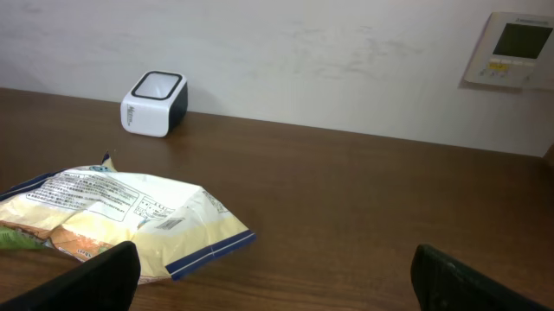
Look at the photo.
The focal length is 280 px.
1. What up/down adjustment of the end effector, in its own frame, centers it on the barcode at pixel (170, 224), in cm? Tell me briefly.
Go 9.1 centimeters down.
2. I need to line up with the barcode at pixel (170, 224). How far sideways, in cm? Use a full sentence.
The lateral offset of the barcode at pixel (170, 224) from the gripper fingertips is 9.5 centimeters left.
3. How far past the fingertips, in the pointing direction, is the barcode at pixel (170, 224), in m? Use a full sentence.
The approach depth from the fingertips to the barcode at pixel (170, 224) is about 0.131 meters.
